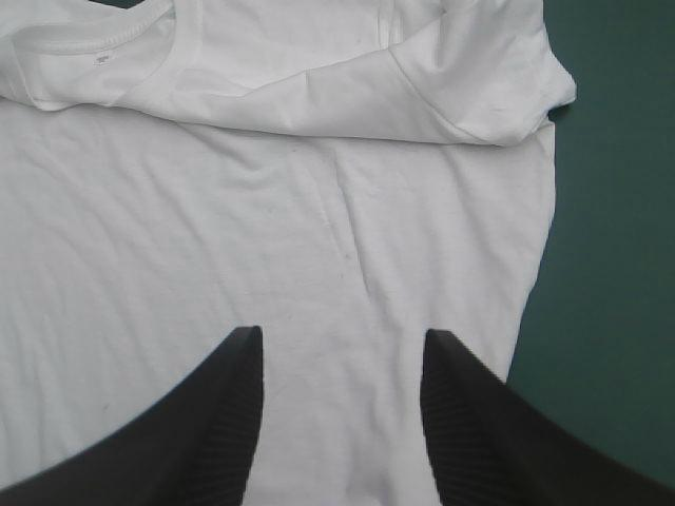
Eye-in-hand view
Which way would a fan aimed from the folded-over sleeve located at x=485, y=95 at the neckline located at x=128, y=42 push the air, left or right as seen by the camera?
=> left
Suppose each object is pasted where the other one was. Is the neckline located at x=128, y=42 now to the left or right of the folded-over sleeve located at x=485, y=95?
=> right
